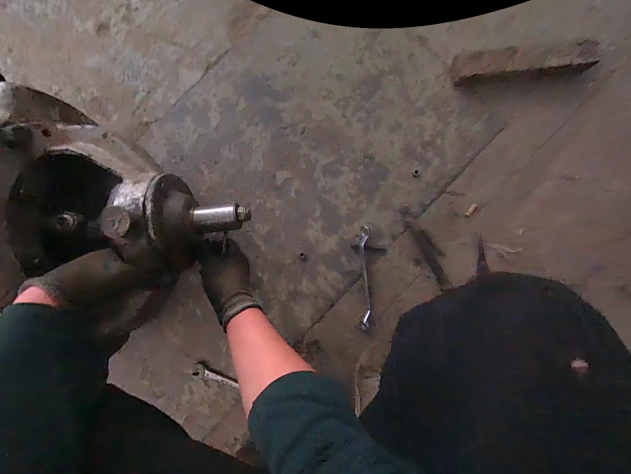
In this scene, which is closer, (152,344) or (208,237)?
(208,237)

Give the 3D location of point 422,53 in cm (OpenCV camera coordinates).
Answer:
(27.7, -47.3, 69.3)

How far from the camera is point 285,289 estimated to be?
0.672 metres

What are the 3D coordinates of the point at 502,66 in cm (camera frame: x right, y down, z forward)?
(46.2, -42.1, 66.4)

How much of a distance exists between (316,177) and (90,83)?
63.9 centimetres

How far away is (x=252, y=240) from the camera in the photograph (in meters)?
0.684

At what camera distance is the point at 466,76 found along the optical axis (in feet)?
2.229

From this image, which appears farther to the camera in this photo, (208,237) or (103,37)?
(103,37)

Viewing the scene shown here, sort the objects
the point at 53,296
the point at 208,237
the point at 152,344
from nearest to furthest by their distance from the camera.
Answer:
the point at 53,296, the point at 208,237, the point at 152,344

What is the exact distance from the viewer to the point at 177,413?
0.649 m

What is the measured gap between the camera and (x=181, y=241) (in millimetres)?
429

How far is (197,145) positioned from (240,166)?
0.396ft

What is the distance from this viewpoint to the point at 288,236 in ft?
2.248

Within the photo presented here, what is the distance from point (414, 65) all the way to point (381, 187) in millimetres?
333

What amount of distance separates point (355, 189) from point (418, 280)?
283mm

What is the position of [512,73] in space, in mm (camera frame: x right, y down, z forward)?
(489, -404, 666)

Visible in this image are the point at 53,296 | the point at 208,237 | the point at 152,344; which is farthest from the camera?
the point at 152,344

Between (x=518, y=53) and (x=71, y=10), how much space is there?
1163 millimetres

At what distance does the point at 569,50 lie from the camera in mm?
660

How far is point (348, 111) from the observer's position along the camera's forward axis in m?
0.703

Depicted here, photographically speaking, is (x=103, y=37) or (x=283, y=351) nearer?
(x=283, y=351)

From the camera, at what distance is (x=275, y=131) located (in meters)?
0.694

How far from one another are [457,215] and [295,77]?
1.829ft
